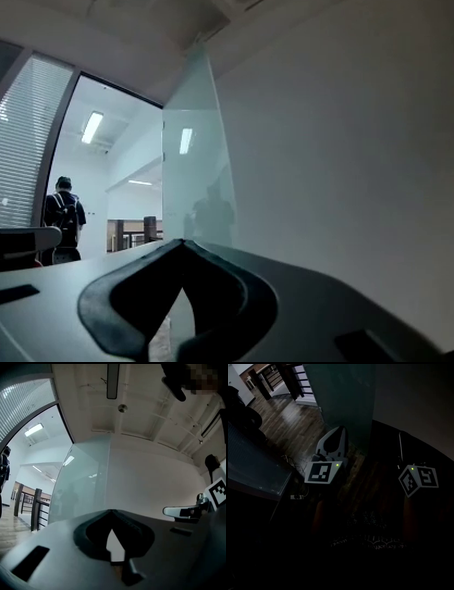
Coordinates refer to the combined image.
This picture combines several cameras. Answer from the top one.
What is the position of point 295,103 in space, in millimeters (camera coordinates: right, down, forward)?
(486, -506, 1045)

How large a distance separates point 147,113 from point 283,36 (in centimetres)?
269.2

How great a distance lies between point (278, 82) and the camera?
111.6 centimetres

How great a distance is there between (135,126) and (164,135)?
7.617ft

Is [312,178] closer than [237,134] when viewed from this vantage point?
Yes

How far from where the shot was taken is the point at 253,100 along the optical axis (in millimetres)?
1248

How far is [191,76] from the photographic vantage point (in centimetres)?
93.5

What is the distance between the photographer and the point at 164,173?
1.299 metres

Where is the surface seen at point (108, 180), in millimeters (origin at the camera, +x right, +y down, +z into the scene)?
(-3145, 46, 3664)

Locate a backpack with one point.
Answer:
(68, 218)

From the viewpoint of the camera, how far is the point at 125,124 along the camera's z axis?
10.750ft

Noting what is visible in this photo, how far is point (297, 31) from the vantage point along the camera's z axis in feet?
3.371

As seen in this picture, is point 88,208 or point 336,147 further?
point 88,208

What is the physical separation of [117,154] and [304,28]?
14.183ft

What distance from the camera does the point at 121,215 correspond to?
3845 millimetres

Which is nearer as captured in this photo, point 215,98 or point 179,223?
point 215,98

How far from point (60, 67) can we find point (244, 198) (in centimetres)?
178.8

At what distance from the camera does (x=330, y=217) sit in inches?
35.93
